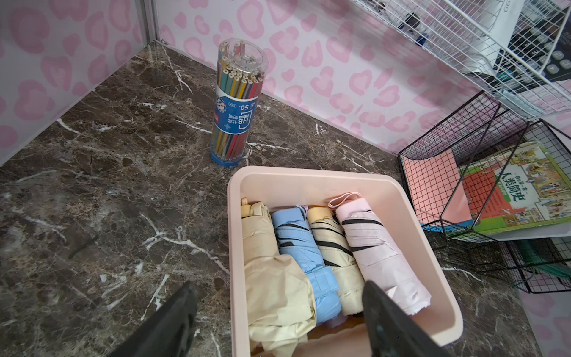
<question>As seen in the photo, which lies farther from the camera: pixel (263, 252) or pixel (194, 299)?
A: pixel (194, 299) B: pixel (263, 252)</question>
<answer>B</answer>
<question>Looking at this photo, is pixel (354, 123) or pixel (224, 331) farther from where the picture was taken?
A: pixel (224, 331) B: pixel (354, 123)</question>
<answer>B</answer>
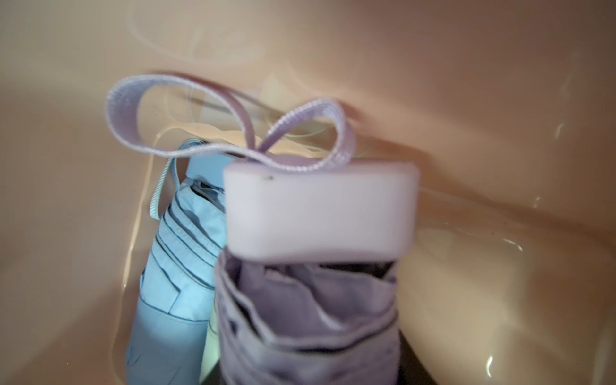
<question>As seen in the photo, which lies farther from the camera: pixel (114, 255) or pixel (280, 331)?
A: pixel (114, 255) B: pixel (280, 331)</question>
<answer>A</answer>
<question>Looking at this photo, is pixel (66, 222) or pixel (135, 286) farther from where the picture was taken?
A: pixel (135, 286) B: pixel (66, 222)</question>
<answer>A</answer>
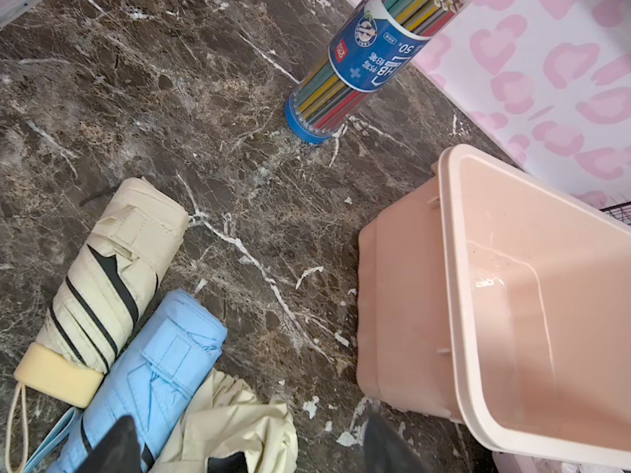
<question>As seen in the photo, which lies farther from the camera: pixel (57, 221) or pixel (570, 192)?
A: pixel (570, 192) B: pixel (57, 221)</question>
<answer>A</answer>
<question>Looking at this photo, is pixel (535, 341) or pixel (60, 37) farther from where the picture was taken?
A: pixel (535, 341) B: pixel (60, 37)</question>
<answer>A</answer>
